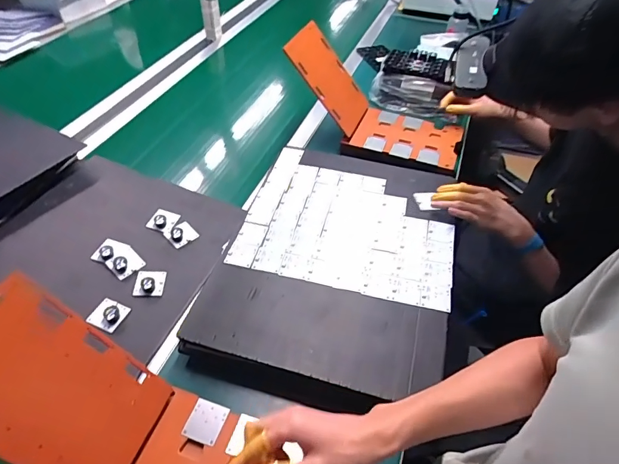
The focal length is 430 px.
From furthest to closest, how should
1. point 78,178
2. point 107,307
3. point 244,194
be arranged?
1. point 244,194
2. point 78,178
3. point 107,307

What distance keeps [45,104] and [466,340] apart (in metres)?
1.653

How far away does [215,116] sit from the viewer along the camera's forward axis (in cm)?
153.5

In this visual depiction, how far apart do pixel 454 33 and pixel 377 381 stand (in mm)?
1031

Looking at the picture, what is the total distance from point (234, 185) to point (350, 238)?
0.988 meters

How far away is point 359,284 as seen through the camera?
0.652m

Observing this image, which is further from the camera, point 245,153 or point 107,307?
point 245,153

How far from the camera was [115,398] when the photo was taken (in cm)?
49.2

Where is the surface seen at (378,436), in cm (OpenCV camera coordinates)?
(6.7, 19.7, 41.1)

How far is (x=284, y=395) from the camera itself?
0.571m

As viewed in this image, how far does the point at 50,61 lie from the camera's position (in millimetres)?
1458

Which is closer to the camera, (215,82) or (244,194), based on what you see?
(215,82)

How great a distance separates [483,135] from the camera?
4.019ft

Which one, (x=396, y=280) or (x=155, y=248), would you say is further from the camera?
(x=155, y=248)

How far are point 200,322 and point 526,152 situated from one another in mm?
1155

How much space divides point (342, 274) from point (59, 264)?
1.441 ft

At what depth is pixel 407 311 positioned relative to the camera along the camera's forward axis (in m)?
0.620

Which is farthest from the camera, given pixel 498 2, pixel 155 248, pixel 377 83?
pixel 498 2

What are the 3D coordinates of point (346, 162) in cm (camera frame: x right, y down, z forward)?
(7.3, -13.7, 84.3)

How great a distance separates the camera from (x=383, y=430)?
16.48 inches

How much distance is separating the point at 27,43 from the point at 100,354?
3.855ft

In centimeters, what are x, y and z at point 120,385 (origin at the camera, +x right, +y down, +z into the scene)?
(-22.0, 17.9, 49.8)

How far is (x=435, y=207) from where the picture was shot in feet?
2.470
